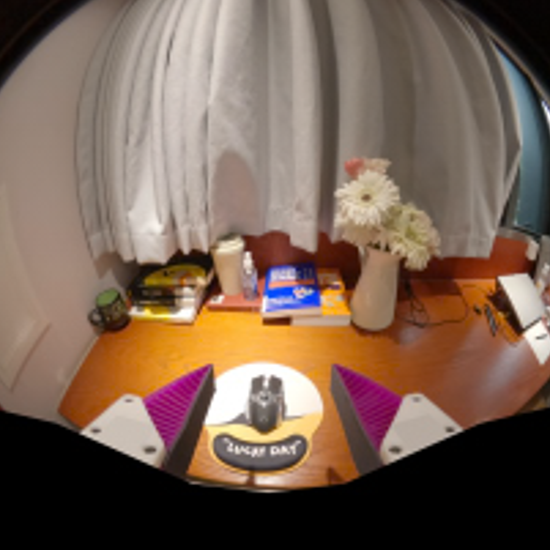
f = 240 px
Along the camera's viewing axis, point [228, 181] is 0.50 metres out.
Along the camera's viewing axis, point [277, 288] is 0.65 metres out.
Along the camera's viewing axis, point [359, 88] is 0.38 metres out.
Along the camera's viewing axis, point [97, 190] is 0.48 metres out.
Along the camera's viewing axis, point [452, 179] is 0.43 metres out.
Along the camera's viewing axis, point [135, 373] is 0.46 metres out.
